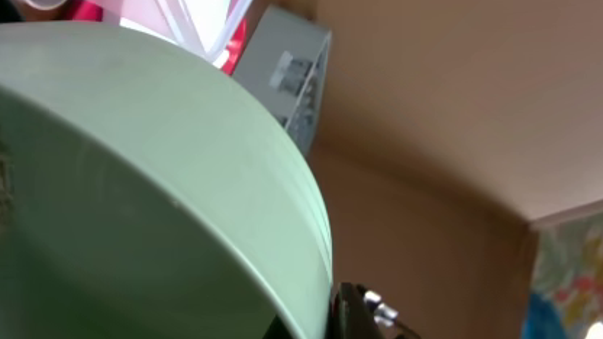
[INFO] the spot at (112, 290) depth estimate: 6 in
[INFO] camera-to-spot at (308, 120) distance: 42 in
[INFO] distance between the spot at (136, 271) and the spot at (467, 257): 49 in
[INFO] the spot at (467, 257) depth value: 50 in
[INFO] the spot at (508, 275)/the spot at (64, 0) closer to camera: the spot at (64, 0)
[INFO] real distance the spot at (64, 0) to the spot at (139, 328): 8 in
[INFO] the spot at (136, 271) observed depth: 6 in
[INFO] depth reading for the spot at (139, 328): 6 in
